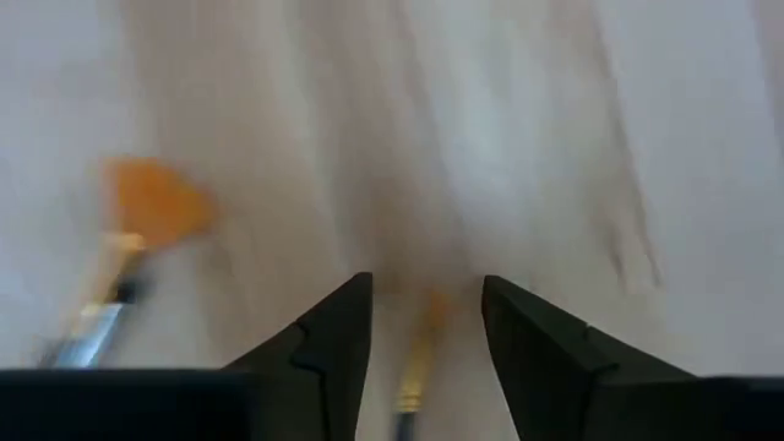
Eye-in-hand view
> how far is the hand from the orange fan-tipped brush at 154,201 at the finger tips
I'd put it at 7.6 centimetres.
